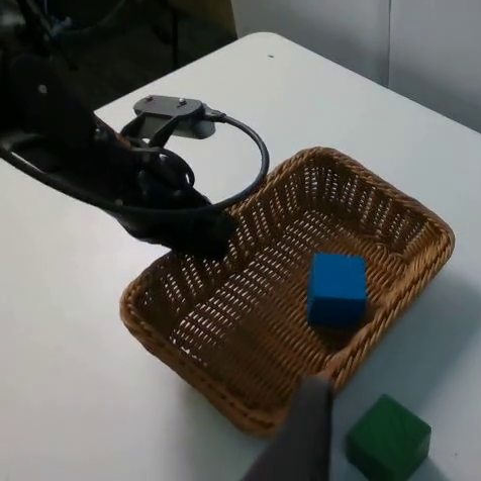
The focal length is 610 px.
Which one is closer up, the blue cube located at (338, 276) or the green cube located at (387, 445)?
Looks like the green cube.
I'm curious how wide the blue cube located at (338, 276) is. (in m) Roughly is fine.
I'd estimate 0.06m.
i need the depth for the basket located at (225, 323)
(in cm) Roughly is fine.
I'd estimate 63cm.
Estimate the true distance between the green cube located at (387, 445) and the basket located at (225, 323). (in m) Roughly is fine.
That's roughly 0.22m.
